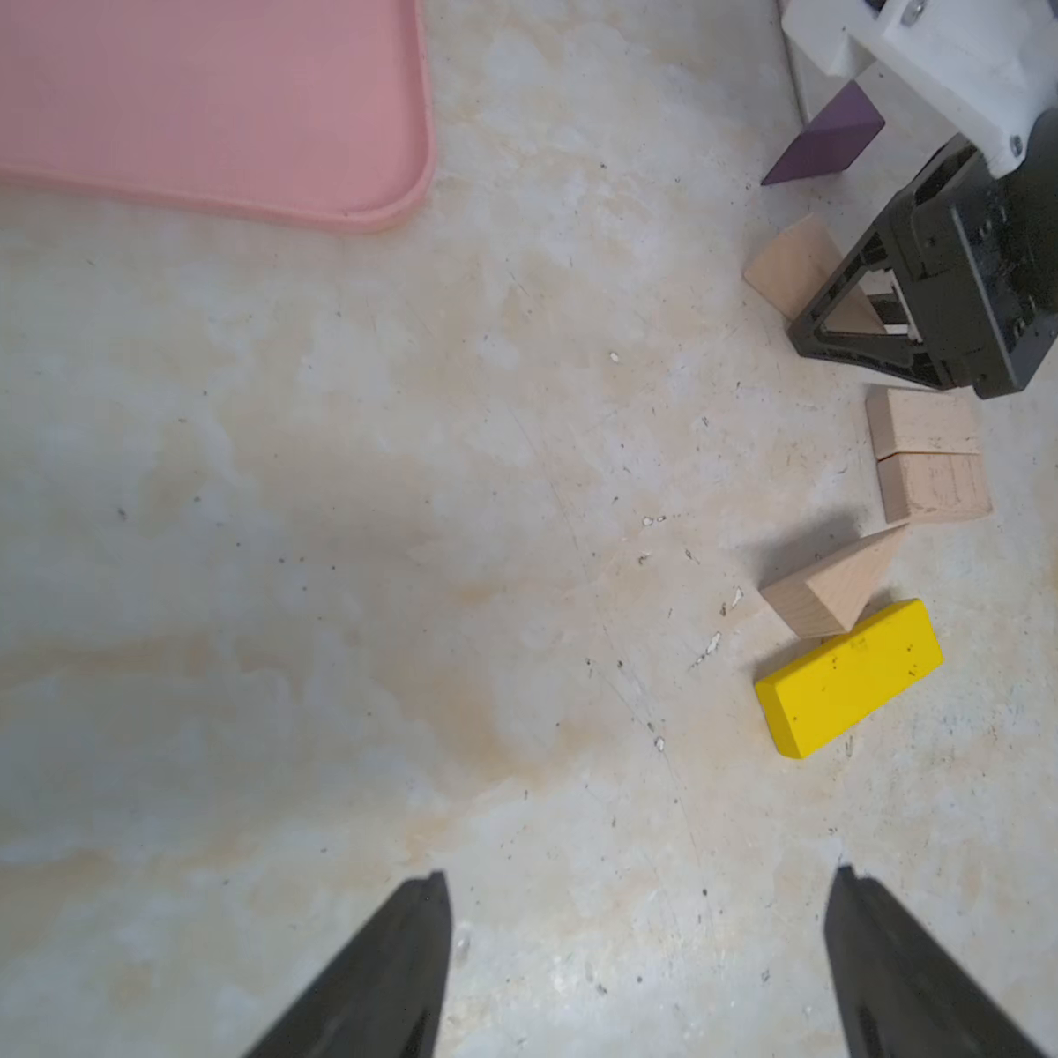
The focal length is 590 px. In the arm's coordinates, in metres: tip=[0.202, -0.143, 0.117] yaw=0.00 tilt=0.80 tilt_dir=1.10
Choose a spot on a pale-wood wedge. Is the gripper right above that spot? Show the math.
Pale-wood wedge: pixel (795, 264)
Where the gripper would land: (473, 788)
Error right in the image: about 0.122 m
Error up in the image: about 0.195 m
Image right, in the arm's axes = (cos(yaw), sin(yaw)) = (cos(0.00), sin(0.00)) = (1.000, 0.000)
Image up, in the arm's axes = (-sin(yaw), cos(yaw)) = (0.000, 1.000)
Move = error right * image right + error up * image up = 0.122 * (1.000, 0.000) + 0.195 * (0.000, 1.000) = (0.122, 0.195) m
New position = tip + move = (0.202, -0.143) + (0.122, 0.195) = (0.324, 0.052) m
Length of the move = sqrt(0.122^2 + 0.195^2) = 0.230 m
Lined up (within 0.02 m)? 0.230 >= 0.02, so no
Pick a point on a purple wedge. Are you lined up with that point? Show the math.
Purple wedge: pixel (825, 146)
Where the gripper would land: (473, 788)
Error right in the image: about 0.150 m
Error up in the image: about 0.266 m
Image right, in the arm's axes = (cos(yaw), sin(yaw)) = (cos(0.00), sin(0.00)) = (1.000, 0.000)
Image up, in the arm's axes = (-sin(yaw), cos(yaw)) = (0.000, 1.000)
Move = error right * image right + error up * image up = 0.150 * (1.000, 0.000) + 0.266 * (0.000, 1.000) = (0.150, 0.266) m
New position = tip + move = (0.202, -0.143) + (0.150, 0.266) = (0.352, 0.123) m
Length of the move = sqrt(0.150^2 + 0.266^2) = 0.305 m
Lined up (within 0.02 m)? 0.305 >= 0.02, so no
